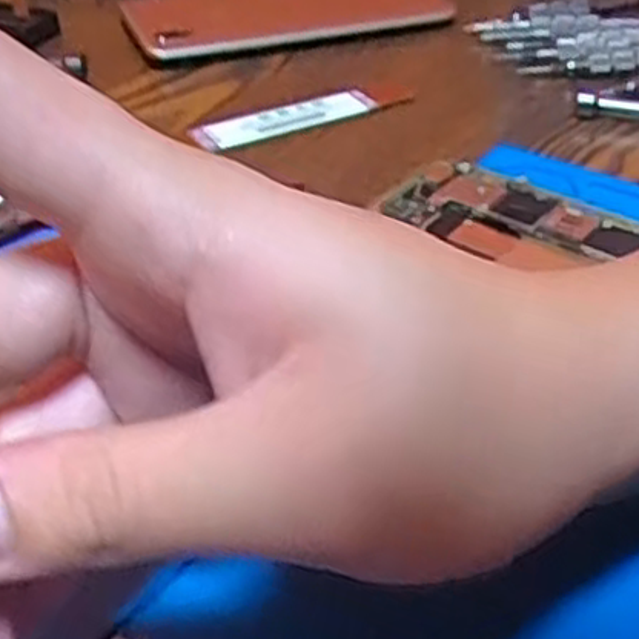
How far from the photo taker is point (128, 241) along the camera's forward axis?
0.165m

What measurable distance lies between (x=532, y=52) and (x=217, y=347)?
35.1cm

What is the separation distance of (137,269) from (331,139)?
25.9cm

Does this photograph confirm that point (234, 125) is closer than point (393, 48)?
Yes

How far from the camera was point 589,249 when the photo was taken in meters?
0.333

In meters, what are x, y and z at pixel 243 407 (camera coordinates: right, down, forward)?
(-0.012, 0.014, 0.160)

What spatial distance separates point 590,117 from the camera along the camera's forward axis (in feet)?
1.384

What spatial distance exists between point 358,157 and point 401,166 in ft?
0.057

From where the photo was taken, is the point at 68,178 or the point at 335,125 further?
the point at 335,125

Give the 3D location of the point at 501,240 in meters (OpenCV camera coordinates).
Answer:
(0.062, -0.027, 0.348)

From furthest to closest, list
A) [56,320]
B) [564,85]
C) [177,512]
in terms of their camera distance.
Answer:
[564,85], [56,320], [177,512]

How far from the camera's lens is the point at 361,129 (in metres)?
0.425

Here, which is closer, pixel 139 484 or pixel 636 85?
pixel 139 484

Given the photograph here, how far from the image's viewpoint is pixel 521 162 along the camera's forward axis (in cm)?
38.9

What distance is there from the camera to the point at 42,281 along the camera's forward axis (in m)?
0.181

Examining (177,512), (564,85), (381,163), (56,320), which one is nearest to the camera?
(177,512)

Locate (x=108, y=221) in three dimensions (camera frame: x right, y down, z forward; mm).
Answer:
(-33, -15, 164)

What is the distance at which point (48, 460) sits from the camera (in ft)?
0.522

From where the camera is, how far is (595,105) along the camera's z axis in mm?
423

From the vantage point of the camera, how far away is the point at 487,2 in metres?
0.585

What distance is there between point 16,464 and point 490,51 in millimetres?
380

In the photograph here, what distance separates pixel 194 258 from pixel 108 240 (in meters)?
0.014

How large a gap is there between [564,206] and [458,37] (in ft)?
0.590
